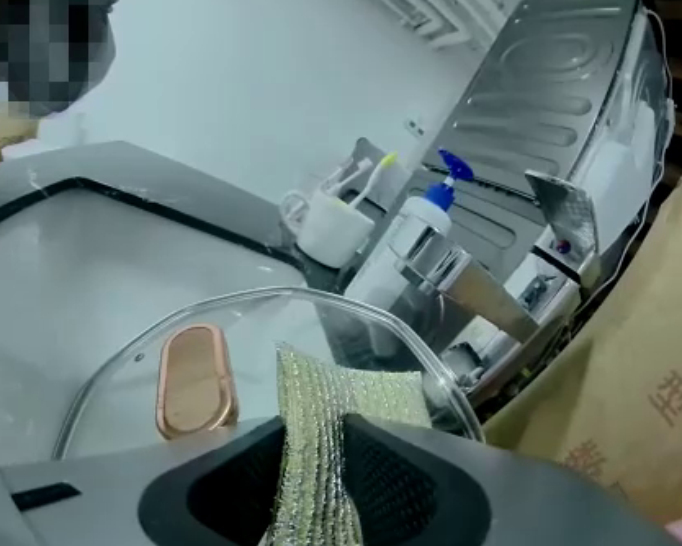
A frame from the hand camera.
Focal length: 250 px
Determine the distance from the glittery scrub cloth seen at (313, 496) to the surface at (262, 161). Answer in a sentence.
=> The glittery scrub cloth seen at (313, 496) and the surface at (262, 161) are 84.6 inches apart.
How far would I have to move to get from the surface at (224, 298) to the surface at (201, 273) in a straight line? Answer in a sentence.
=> The distance from the surface at (224, 298) to the surface at (201, 273) is 2.3 inches.
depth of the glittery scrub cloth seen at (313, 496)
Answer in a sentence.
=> The picture puts the glittery scrub cloth seen at (313, 496) at a depth of 3.3 inches.
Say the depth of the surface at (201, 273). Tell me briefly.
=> The camera depth at the surface at (201, 273) is 11.0 inches.
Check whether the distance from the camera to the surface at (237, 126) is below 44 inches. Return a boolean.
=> false
